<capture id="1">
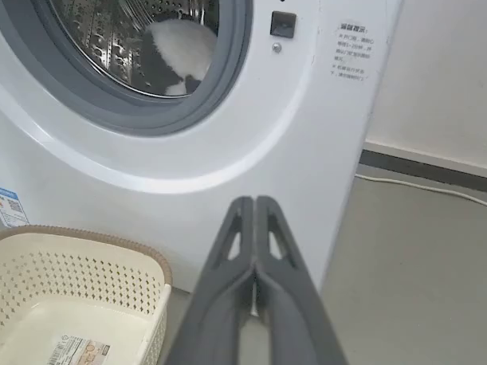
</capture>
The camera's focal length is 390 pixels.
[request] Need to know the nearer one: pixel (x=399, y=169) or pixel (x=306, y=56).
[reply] pixel (x=306, y=56)
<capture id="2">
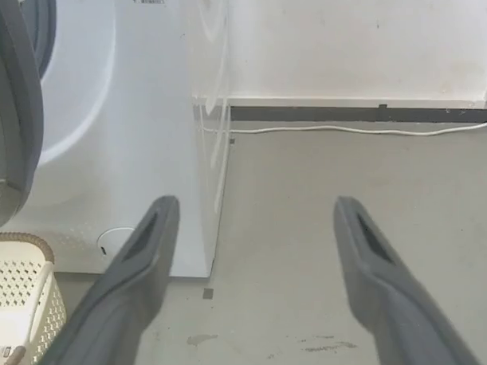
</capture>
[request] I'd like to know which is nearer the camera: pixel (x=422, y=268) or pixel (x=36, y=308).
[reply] pixel (x=36, y=308)
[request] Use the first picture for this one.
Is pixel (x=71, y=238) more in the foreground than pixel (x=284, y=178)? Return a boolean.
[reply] false
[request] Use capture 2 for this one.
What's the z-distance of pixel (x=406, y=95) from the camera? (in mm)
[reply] roughly 979 millimetres
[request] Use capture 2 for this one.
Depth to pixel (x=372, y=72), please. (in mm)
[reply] roughly 947 millimetres
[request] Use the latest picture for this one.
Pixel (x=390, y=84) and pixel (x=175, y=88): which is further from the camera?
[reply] pixel (x=390, y=84)
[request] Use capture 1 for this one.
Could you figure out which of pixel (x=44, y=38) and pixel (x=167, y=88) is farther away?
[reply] pixel (x=167, y=88)
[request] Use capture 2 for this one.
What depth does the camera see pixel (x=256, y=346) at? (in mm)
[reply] roughly 574 millimetres
